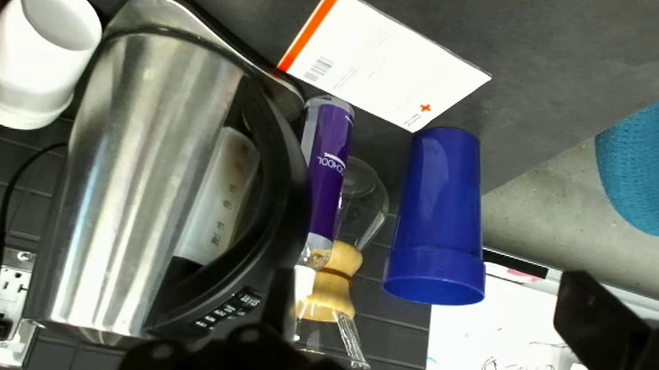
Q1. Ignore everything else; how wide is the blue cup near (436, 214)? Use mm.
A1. 70

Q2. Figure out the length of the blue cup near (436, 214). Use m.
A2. 0.164

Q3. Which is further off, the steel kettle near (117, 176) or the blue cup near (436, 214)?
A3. blue cup

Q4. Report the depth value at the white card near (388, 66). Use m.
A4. 0.376

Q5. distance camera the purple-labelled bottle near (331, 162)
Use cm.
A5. 39.9

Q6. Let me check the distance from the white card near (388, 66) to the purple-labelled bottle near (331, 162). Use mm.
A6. 88

